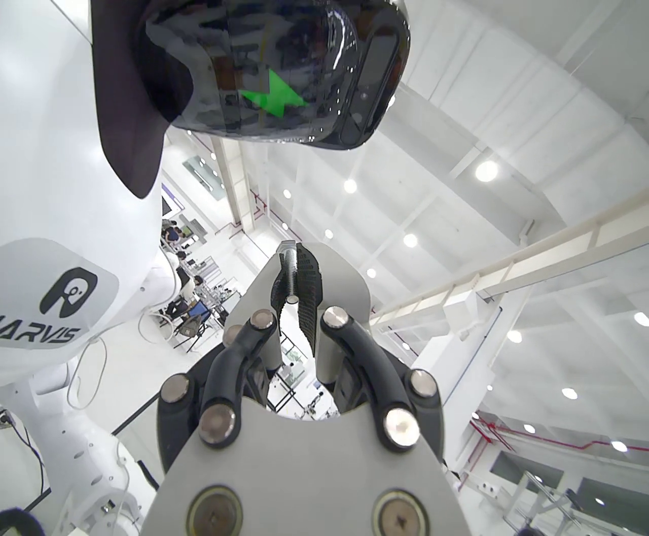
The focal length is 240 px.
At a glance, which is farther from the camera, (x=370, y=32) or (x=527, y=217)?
(x=527, y=217)

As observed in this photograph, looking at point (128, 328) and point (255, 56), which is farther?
point (128, 328)

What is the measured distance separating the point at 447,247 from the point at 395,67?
4.172 m

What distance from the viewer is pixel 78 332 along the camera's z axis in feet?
0.555

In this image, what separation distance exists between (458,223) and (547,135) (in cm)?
152.4

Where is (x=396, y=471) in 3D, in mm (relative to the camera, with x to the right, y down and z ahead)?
(18, 46, 50)

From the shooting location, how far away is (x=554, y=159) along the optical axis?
2065 millimetres

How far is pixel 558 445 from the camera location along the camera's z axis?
162.72 inches

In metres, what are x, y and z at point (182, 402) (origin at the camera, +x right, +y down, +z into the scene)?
(-0.035, 0.039, 0.066)

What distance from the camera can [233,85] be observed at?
0.199 metres

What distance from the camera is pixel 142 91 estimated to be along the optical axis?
7.04 inches

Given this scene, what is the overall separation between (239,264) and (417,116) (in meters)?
5.767

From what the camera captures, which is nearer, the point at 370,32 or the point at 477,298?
the point at 370,32

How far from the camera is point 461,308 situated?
3.136 meters

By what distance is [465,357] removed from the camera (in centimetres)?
339.0

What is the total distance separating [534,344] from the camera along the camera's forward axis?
356.9cm
